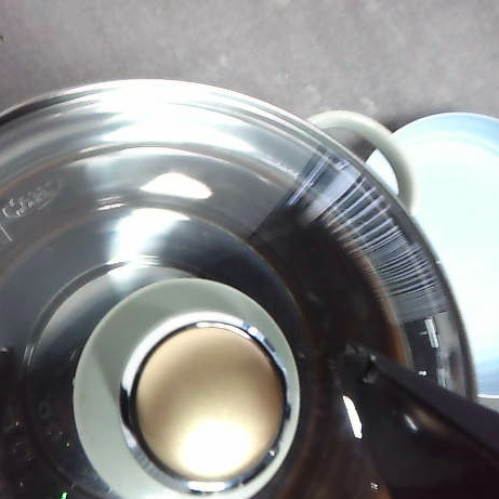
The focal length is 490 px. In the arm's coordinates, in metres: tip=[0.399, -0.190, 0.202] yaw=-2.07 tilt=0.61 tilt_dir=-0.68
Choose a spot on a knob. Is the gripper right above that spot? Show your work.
Knob: at (205, 397)
Going straight down, the gripper lands at: (179, 359)
Offset right in the image ~ 0.002 m
Offset up in the image ~ -0.009 m
Image right, in the arm's axes = (cos(yaw), sin(yaw)) = (cos(-2.07), sin(-2.07)) = (-0.479, -0.878)
Image up, in the arm's axes = (-sin(yaw), cos(yaw)) = (0.878, -0.479)
Move = offset right * image right + offset up * image up = 0.002 * (-0.479, -0.878) + (-0.009) * (0.878, -0.479) = (-0.009, 0.003) m
Goal = tip + move = (0.399, -0.190) + (-0.009, 0.003) = (0.390, -0.187) m
Distance to move = sqrt((-0.009)**2 + 0.003**2) = 0.009 m
Lined up (within 0.02 m)? 0.009 < 0.02, so yes
